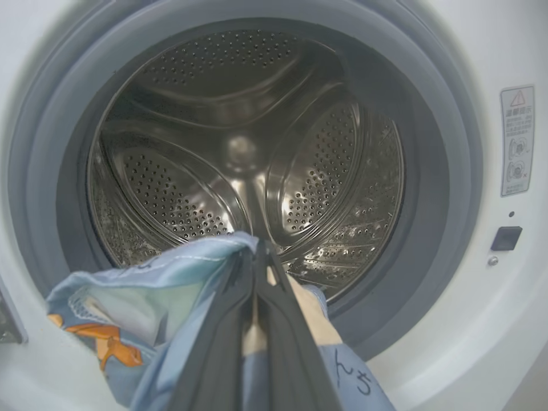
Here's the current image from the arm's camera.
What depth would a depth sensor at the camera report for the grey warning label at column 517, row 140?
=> 18.4 centimeters
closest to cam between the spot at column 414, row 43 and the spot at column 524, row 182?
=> the spot at column 414, row 43
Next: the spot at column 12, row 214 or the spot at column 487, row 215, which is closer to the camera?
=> the spot at column 12, row 214
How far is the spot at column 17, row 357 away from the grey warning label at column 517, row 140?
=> 35.9 centimeters
